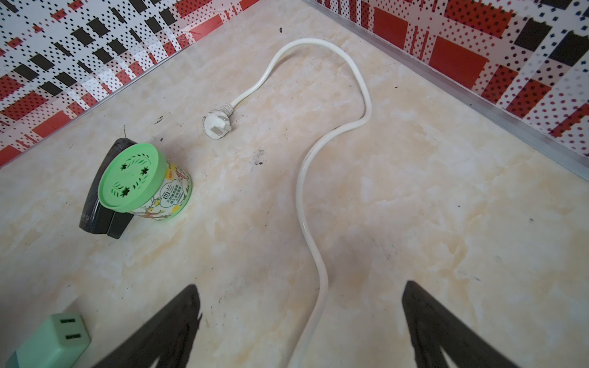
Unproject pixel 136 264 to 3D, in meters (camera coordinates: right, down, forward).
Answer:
(-0.170, 0.084, 0.217)

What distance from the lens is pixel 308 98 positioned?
25.7 centimetres

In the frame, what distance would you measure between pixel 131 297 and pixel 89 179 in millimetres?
196

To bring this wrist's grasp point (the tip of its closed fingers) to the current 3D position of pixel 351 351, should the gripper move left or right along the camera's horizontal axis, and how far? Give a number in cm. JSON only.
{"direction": "right", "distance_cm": 3.9}

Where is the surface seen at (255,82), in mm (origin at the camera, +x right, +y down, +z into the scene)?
(-61, -130, 295)

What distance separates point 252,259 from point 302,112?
0.164m

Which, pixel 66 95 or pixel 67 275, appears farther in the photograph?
pixel 66 95

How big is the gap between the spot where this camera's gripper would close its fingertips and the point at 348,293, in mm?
84

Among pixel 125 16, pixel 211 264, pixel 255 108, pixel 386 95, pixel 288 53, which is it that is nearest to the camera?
pixel 211 264

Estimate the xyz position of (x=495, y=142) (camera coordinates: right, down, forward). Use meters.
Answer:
(0.174, -0.031, 0.182)

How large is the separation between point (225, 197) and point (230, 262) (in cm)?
6.5

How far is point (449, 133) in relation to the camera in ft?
0.638

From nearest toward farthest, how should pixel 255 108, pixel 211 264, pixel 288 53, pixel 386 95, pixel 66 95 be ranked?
pixel 211 264 → pixel 386 95 → pixel 255 108 → pixel 288 53 → pixel 66 95

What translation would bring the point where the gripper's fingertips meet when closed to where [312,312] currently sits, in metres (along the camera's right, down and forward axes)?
(0.012, 0.047, 0.067)

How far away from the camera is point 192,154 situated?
26.3 cm

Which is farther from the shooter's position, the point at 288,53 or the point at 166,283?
the point at 288,53

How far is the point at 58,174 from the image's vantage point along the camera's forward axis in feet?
1.041

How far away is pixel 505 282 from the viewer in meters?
0.141

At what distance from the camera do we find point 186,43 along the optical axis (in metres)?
0.428

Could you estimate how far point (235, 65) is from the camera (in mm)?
326

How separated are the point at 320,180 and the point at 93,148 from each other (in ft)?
1.205

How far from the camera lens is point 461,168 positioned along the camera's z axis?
17.9 centimetres

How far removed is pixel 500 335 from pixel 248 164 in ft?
0.790

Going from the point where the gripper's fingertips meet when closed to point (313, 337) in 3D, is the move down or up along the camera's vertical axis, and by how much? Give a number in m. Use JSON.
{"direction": "down", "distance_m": 0.060}

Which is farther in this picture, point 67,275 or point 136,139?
point 136,139

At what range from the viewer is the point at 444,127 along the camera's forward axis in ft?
0.651

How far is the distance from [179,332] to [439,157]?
0.219m
